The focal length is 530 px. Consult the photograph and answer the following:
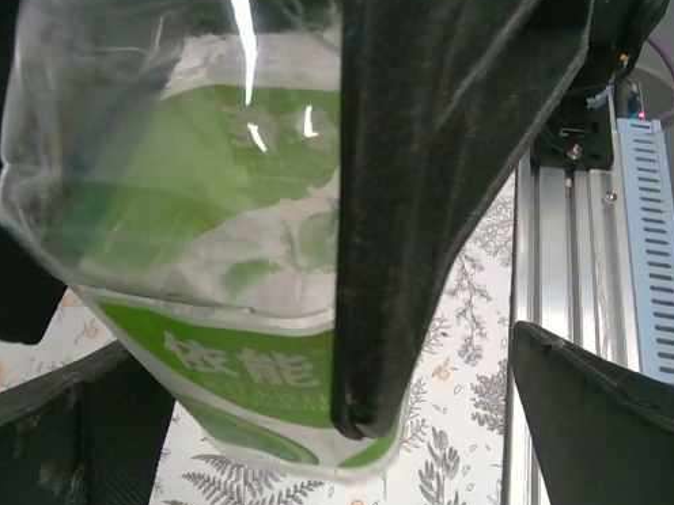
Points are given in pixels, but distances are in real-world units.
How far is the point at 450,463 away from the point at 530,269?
6.49 inches

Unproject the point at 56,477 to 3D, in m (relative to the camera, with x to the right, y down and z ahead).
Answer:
(-0.046, 0.037, 0.086)

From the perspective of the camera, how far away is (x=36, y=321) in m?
0.091

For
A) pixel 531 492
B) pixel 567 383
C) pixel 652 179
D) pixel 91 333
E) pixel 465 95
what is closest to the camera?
pixel 465 95

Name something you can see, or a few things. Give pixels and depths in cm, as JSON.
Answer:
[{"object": "green-labelled bottle", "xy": [182, 209], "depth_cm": 6.9}]

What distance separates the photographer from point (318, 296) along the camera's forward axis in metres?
0.067

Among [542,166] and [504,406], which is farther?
[542,166]

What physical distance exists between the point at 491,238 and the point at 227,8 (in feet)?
1.287

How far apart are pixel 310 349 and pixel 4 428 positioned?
4.5 centimetres

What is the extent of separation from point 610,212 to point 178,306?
0.451 m

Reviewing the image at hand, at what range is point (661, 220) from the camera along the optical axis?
0.437 metres

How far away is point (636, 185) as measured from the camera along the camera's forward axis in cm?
45.7

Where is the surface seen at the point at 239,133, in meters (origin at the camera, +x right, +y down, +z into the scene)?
(-0.012, -0.015, 0.068)

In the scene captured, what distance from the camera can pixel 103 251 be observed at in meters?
0.070

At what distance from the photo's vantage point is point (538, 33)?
9.1cm

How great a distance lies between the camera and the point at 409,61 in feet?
0.166

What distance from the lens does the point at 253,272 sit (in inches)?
2.71

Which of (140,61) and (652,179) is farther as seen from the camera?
(652,179)
